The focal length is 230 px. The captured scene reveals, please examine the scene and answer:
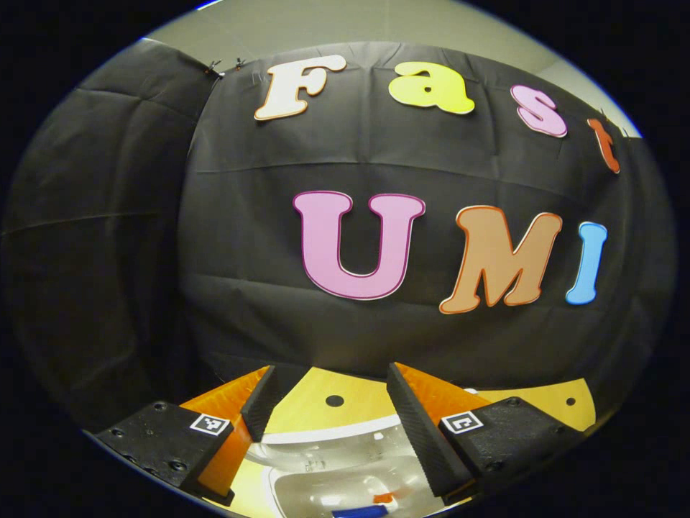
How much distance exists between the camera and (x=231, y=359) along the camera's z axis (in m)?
0.73

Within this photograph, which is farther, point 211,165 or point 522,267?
point 211,165

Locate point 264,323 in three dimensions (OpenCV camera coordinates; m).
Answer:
(-0.248, 0.226, 0.644)

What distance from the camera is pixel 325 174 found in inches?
20.31

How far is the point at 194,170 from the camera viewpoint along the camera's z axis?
0.58 meters

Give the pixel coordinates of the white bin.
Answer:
[320, 437]

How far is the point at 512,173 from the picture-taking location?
0.40 m

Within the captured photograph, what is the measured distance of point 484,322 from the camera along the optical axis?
507 millimetres

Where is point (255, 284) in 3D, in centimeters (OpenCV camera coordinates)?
(-25.6, 8.3, 61.2)

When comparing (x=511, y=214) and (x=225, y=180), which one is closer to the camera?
(x=511, y=214)

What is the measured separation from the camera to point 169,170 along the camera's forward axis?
19.45 inches

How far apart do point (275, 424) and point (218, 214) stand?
27.55 inches

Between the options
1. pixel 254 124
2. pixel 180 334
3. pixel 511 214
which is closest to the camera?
pixel 511 214

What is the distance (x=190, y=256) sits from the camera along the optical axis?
635 millimetres

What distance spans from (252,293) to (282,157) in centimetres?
44.3

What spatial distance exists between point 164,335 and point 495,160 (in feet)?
3.58

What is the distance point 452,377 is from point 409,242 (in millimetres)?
515

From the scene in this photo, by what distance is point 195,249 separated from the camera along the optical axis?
2.067 feet
